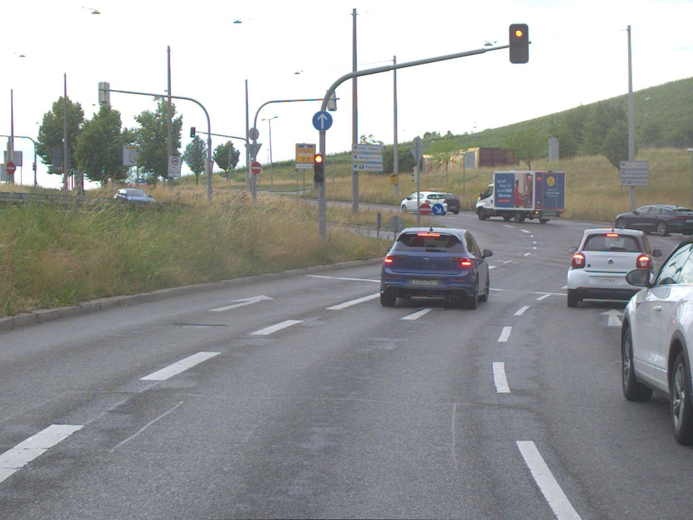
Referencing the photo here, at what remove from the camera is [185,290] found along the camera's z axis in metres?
27.8

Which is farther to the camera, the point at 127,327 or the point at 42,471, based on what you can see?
the point at 127,327

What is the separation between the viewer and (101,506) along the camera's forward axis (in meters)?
7.96

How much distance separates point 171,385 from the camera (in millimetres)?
13356

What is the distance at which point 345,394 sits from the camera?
1313cm

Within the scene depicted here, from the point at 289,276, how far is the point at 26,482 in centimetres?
2683

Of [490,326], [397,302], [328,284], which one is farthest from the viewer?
[328,284]

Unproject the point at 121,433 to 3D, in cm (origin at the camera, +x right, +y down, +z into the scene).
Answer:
(-158, 121, 1041)

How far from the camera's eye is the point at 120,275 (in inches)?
999

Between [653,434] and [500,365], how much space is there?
4911 millimetres

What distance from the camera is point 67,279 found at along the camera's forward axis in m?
23.1

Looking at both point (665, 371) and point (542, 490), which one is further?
point (665, 371)

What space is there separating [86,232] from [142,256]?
1121 millimetres

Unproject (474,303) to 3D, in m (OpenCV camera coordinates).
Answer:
(2.38, 0.79, 27.63)

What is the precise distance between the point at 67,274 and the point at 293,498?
50.2ft

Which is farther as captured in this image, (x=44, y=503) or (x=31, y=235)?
(x=31, y=235)

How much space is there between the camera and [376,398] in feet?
42.2

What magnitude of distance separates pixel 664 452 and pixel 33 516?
4629 millimetres

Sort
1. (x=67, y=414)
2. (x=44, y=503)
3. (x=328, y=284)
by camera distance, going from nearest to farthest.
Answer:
(x=44, y=503) → (x=67, y=414) → (x=328, y=284)

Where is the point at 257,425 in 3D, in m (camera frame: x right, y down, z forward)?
(-0.67, 1.23, 11.09)

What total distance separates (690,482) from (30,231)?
17.9m

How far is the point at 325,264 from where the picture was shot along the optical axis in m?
39.1

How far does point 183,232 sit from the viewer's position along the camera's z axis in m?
31.9
